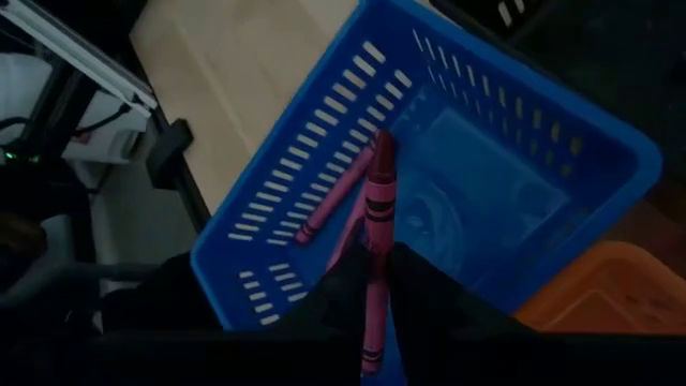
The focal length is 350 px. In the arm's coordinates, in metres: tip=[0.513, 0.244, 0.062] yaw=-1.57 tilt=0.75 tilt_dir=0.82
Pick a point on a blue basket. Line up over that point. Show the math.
Blue basket: pixel (527, 167)
Going straight down, the gripper lands at: (447, 249)
Gap right in the picture ≈ 0.035 m
Gap up in the picture ≈ 0.035 m
Picture right, in the arm's axes = (cos(yaw), sin(yaw)) = (cos(-1.57), sin(-1.57)) = (0.001, -1.000)
Picture up, in the arm's axes = (-sin(yaw), cos(yaw)) = (1.000, 0.001)
Move = gap right × picture right + gap up × picture up = 0.035 × (0.001, -1.000) + 0.035 × (1.000, 0.001) = (0.035, -0.035) m
Goal = tip + move = (0.513, 0.244) + (0.035, -0.035) = (0.548, 0.209) m
Length of the move = √(0.035² + (-0.035)²) = 0.049 m
Lined up already (within 0.02 m)? 0.049 ≥ 0.02, so no
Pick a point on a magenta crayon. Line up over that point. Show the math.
Magenta crayon: pixel (354, 173)
Going straight down, the gripper lands at: (447, 249)
Gap right in the picture ≈ -0.046 m
Gap up in the picture ≈ 0.039 m
Picture right, in the arm's axes = (cos(yaw), sin(yaw)) = (cos(-1.57), sin(-1.57)) = (0.001, -1.000)
Picture up, in the arm's axes = (-sin(yaw), cos(yaw)) = (1.000, 0.001)
Move = gap right × picture right + gap up × picture up = -0.046 × (0.001, -1.000) + 0.039 × (1.000, 0.001) = (0.039, 0.046) m
Goal = tip + move = (0.513, 0.244) + (0.039, 0.046) = (0.552, 0.290) m
Length of the move = √(0.039² + 0.046²) = 0.060 m
Lined up already (within 0.02 m)? 0.060 ≥ 0.02, so no
